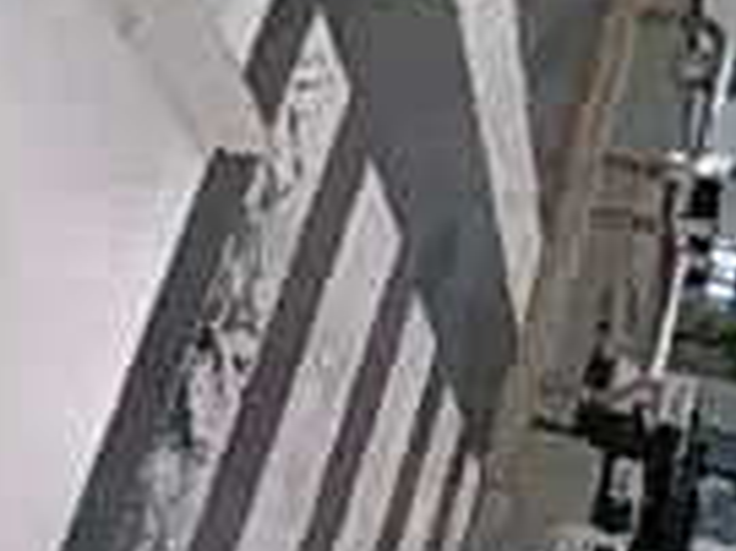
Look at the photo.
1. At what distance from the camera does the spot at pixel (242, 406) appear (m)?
~2.98 metres
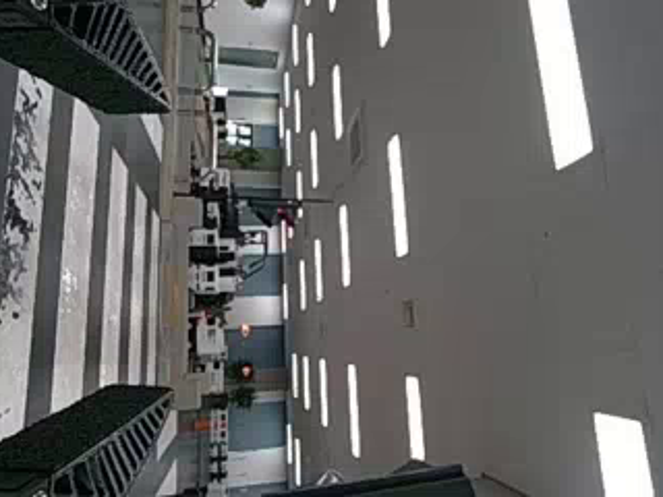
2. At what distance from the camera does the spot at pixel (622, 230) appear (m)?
~1.87 metres
